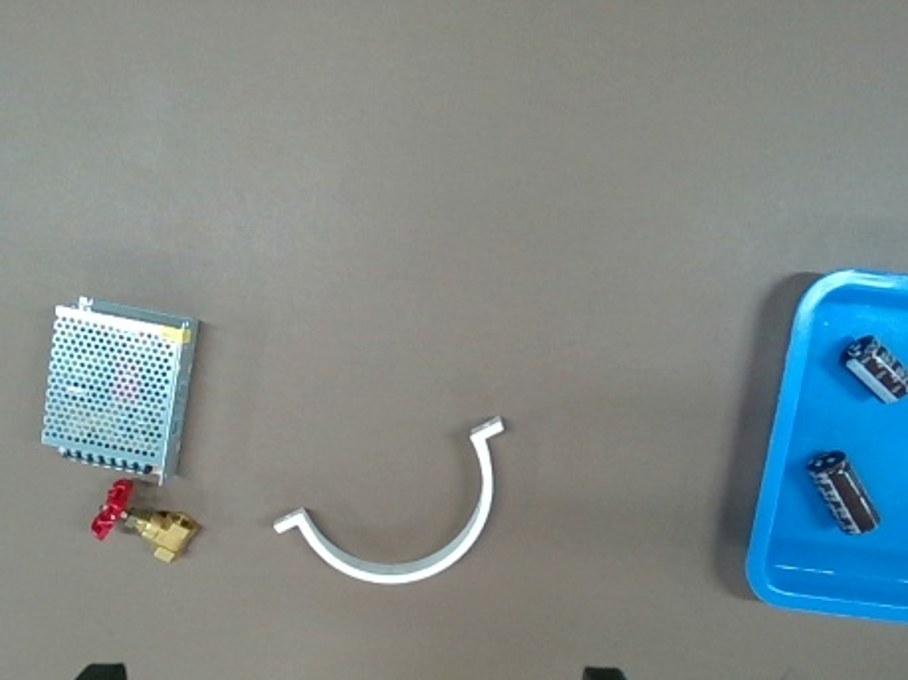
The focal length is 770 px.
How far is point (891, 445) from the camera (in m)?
0.605
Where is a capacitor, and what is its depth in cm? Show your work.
Position in the image: (829, 468)
Edge pixels: (822, 454), (865, 532)
Apparent size = sqrt((865 - 822)**2 + (532 - 454)**2) = 89 px
Actual size ~ 6.8 cm
Depth = focal length * actual size / apparent size = 770 * 6.8 / 89 = 58.8 cm
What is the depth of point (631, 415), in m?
0.611
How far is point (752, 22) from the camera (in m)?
0.561
